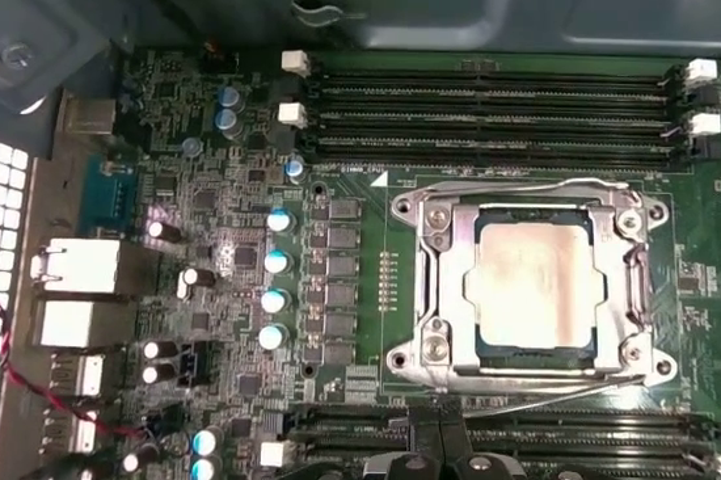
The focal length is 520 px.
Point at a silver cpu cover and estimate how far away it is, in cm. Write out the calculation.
Pixel: (534, 272)
Edge pixels: (415, 288), (649, 283)
Span in the image = √((649 − 415)² + (288 − 283)²) = 234 px
Physical span ≈ 8.3 cm
Depth = focal length × physical span / span in the image = 520 × 8.3 / 234 = 18.4 cm
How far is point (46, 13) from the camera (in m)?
0.133
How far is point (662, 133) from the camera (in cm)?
19.3
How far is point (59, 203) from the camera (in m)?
0.172
